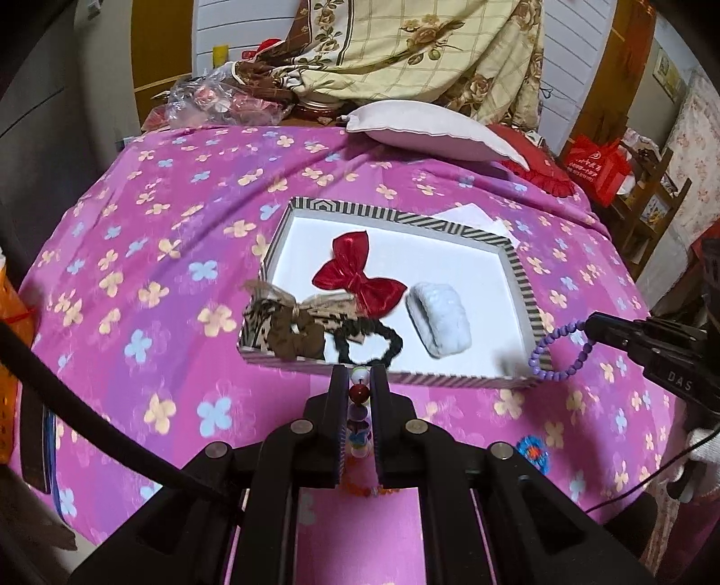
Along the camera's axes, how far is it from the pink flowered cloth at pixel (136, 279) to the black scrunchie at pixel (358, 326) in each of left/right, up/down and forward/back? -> 28.9 cm to the right, 5.3 cm down and 0.2 cm forward.
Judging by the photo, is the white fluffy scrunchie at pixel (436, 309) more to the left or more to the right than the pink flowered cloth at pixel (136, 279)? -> Right.
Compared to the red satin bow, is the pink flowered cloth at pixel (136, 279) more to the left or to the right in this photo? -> Left.
